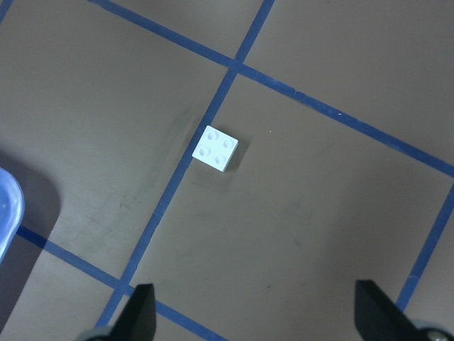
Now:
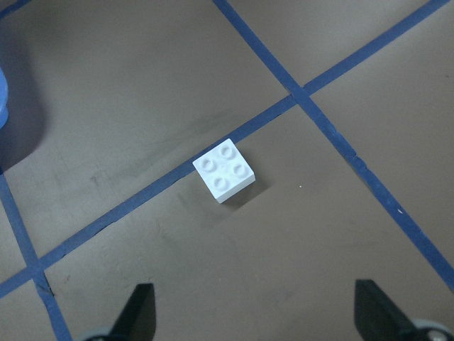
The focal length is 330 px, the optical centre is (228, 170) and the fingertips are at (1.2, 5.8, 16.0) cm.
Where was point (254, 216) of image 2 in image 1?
[250, 167]
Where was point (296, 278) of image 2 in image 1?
[298, 191]
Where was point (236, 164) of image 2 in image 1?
[223, 141]
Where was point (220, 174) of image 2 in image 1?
[216, 153]
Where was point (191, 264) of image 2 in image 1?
[227, 221]
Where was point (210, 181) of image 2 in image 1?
[212, 162]
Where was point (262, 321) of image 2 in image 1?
[290, 228]
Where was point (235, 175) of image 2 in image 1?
[226, 148]
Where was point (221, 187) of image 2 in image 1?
[221, 162]
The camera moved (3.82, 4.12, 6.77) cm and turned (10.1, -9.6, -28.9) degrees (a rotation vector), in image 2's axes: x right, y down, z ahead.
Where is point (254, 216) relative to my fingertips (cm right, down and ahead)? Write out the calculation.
Match in image 1: (250, 167)
Lens distortion: small
With the camera's turn undone = (250, 167) rotated by (-10.1, 9.6, 28.9) degrees = (289, 250)
Disparity in x = 289 − 254 = 35 px
Pixels from centre = 289 − 228 = 61 px
Depth = (focal length × move right − pixels from centre × move ahead) ÷ disparity = (330 × 3.82 − 61 × 6.77) ÷ 35 = (1260.6 − 412.97) ÷ 35 = 847.63 ÷ 35 = 24.2 cm
Right of the camera = (x − centre x) × depth ÷ focal length = (254 − 228) × 24.2 ÷ 330 = 1.9 cm
Down from the camera = (y − centre y) × depth ÷ focal length = (216 − 170) × 24.2 ÷ 330 = 3.4 cm
From the fingertips = (right, down, depth) − fingertips = (1.9, 3.4, 24.2) − (1.2, 5.8, 16.0) = (0.7, -2.4, 8.2) cm
Is that point where the fingertips would close? no
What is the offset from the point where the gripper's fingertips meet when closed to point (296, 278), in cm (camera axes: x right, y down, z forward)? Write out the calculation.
Match in image 1: (298, 191)
Lens distortion: small
With the camera's turn undone = (298, 191) rotated by (-10.1, 9.6, 28.9) degrees = (324, 300)
Disparity in x = 324 − 296 = 28 px
Pixels from centre = 324 − 228 = 96 px
Depth = (focal length × move right − pixels from centre × move ahead) ÷ disparity = (330 × 3.82 − 96 × 6.77) ÷ 28 = (1260.6 − 649.92) ÷ 28 = 610.68 ÷ 28 = 21.8 cm
Right of the camera = (x − centre x) × depth ÷ focal length = (296 − 228) × 21.8 ÷ 330 = 4.5 cm
Down from the camera = (y − centre y) × depth ÷ focal length = (278 − 170) × 21.8 ÷ 330 = 7.1 cm
From the fingertips = (right, down, depth) − fingertips = (4.5, 7.1, 21.8) − (1.2, 5.8, 16.0) = (3.3, 1.3, 5.8) cm
Is that point where the fingertips would close? no
